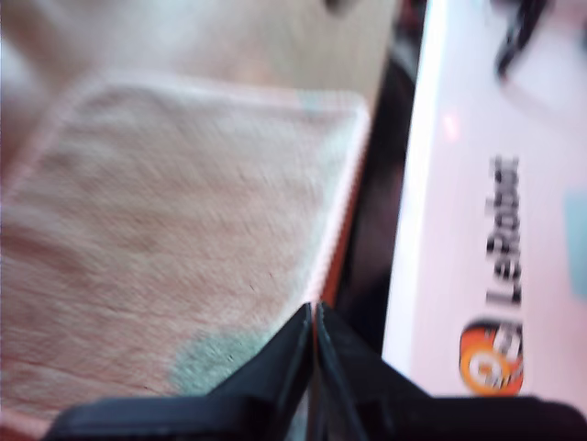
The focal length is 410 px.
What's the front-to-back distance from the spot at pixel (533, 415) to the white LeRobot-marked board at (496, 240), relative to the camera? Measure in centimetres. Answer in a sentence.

The gap is 22.1 cm.

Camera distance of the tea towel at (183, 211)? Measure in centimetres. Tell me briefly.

Depth: 31.1 cm.

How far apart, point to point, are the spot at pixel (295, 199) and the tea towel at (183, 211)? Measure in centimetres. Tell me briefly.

Around 8.4 cm.

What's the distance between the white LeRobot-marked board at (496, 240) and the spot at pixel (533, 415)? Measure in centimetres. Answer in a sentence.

I get 24.3 cm.

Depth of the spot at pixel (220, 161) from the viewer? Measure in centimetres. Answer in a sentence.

It's roughly 33.4 cm from the lens.

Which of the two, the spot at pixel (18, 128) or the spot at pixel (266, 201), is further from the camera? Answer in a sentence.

The spot at pixel (18, 128), it's more distant.

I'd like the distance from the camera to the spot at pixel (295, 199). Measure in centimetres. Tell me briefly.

Around 30.8 cm.

